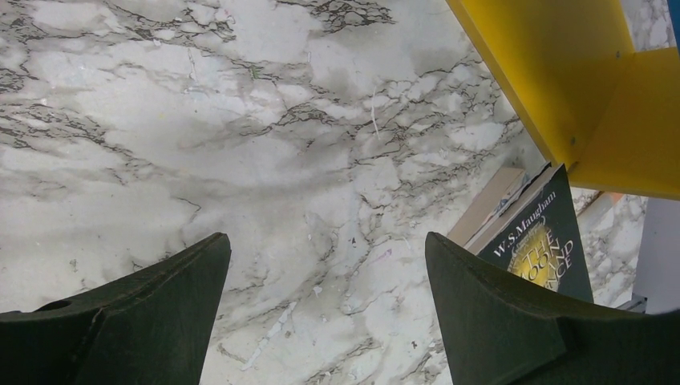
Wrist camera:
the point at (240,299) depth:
23.3 centimetres.
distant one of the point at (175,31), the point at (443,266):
The point at (175,31).
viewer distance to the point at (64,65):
16.6 centimetres.
